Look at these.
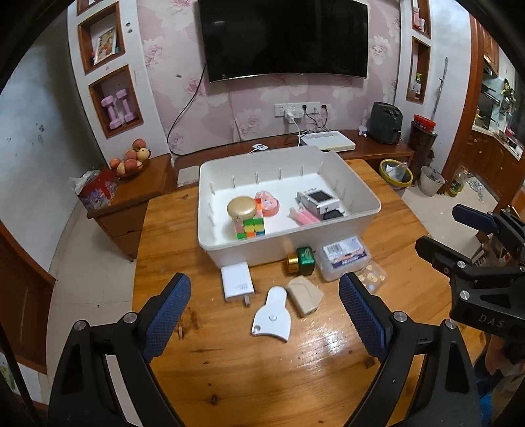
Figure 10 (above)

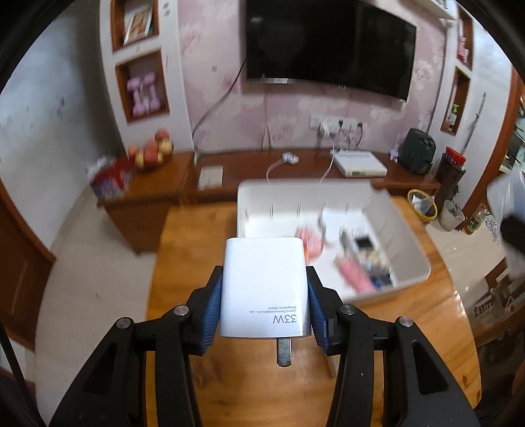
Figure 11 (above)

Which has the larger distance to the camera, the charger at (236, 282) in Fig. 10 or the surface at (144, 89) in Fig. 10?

The surface at (144, 89) in Fig. 10.

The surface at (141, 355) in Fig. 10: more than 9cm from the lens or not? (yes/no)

No.

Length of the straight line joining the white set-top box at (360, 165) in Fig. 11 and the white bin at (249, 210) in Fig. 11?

92.4cm.

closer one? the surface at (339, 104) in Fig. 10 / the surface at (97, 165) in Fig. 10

The surface at (97, 165) in Fig. 10.

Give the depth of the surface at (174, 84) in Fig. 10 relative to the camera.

89.1cm.

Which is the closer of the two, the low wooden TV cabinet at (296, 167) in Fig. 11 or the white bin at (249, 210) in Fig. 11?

The white bin.

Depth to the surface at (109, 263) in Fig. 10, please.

111.7cm.

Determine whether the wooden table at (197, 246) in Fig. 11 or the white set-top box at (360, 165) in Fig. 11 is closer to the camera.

The wooden table.

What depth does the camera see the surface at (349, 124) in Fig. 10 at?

136.1cm.

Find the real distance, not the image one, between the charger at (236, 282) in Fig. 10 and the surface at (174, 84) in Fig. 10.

116.0cm.

